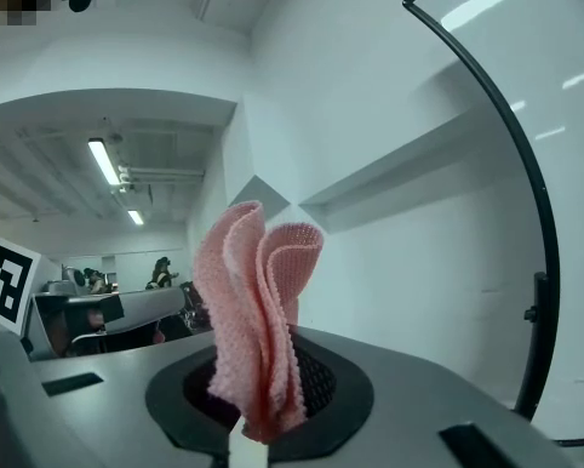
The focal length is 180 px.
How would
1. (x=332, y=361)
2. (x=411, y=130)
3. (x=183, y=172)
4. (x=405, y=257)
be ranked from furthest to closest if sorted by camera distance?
(x=183, y=172), (x=405, y=257), (x=411, y=130), (x=332, y=361)

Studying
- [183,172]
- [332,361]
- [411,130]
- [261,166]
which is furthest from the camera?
[183,172]

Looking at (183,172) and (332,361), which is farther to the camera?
(183,172)

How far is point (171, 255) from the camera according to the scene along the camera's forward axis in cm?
475.1

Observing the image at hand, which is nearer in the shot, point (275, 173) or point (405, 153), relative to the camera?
point (405, 153)

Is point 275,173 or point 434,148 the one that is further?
point 275,173

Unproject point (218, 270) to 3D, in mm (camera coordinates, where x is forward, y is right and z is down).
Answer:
(90, -38, 20)

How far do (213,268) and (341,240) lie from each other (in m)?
0.789

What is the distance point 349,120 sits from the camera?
542 mm

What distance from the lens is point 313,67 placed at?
0.626 meters

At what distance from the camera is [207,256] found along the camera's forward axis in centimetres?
9.2

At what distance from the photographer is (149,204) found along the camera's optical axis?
10.171ft

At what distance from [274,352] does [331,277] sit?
31.06 inches

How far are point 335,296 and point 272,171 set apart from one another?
2.078 ft

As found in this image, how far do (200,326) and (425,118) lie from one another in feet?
6.310

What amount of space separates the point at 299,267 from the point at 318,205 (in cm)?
78.8

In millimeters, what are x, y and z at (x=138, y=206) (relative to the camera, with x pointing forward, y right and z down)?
(3062, -3212, -576)

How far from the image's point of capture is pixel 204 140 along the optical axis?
226.8 cm

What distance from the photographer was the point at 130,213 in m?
3.394

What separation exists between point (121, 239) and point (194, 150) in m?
3.953

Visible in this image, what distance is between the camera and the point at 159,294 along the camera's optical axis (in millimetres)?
135

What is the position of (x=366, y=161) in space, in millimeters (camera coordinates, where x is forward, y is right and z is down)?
(520, 229, -217)

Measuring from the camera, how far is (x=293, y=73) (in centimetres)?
72.9
